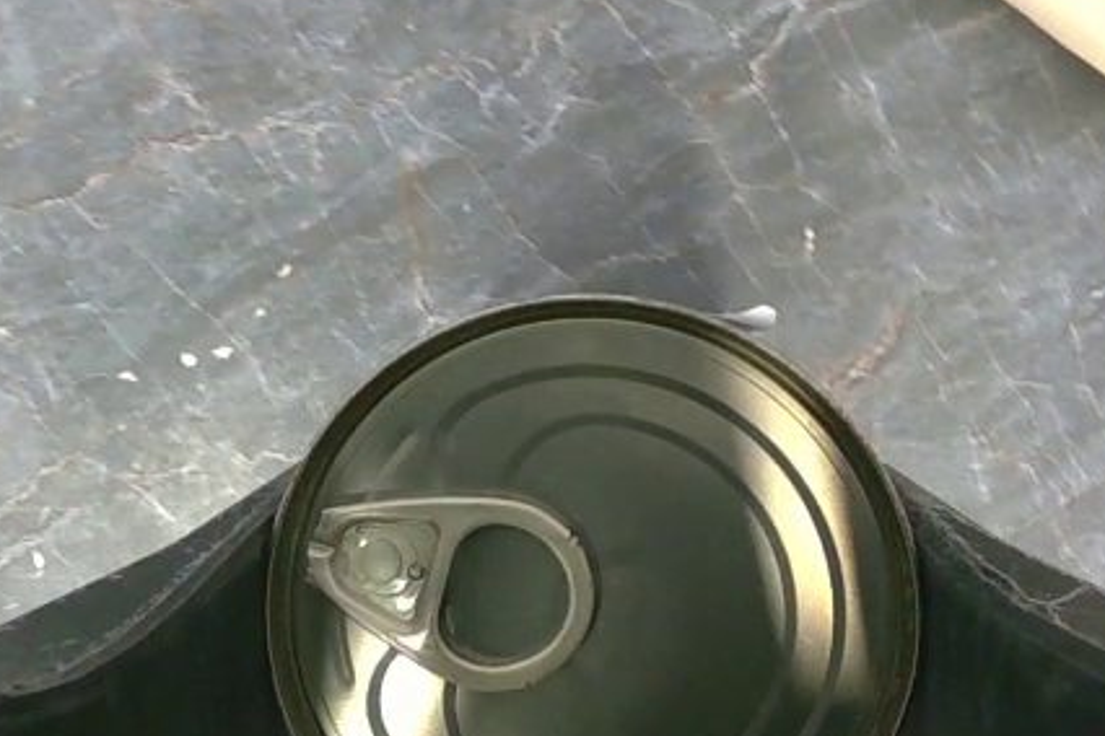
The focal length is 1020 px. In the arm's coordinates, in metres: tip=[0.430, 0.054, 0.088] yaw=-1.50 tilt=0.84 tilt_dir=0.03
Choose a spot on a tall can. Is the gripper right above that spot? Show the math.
Tall can: at (595, 612)
Going straight down, the gripper lands at: (591, 498)
Gap right in the image ≈ -0.001 m
Gap up in the image ≈ -0.009 m
Image right, in the arm's axes = (cos(yaw), sin(yaw)) = (cos(-1.50), sin(-1.50)) = (0.071, -0.997)
Image up, in the arm's axes = (-sin(yaw), cos(yaw)) = (0.997, 0.071)
Move = gap right × image right + gap up × image up = -0.001 × (0.071, -0.997) + (-0.009) × (0.997, 0.071) = (-0.009, 0.000) m
Target = tip + move = (0.430, 0.054) + (-0.009, 0.000) = (0.421, 0.054) m
Distance to move = √((-0.009)² + 0.000²) = 0.009 m
Lined up (within 0.02 m)? 0.009 < 0.02, so yes
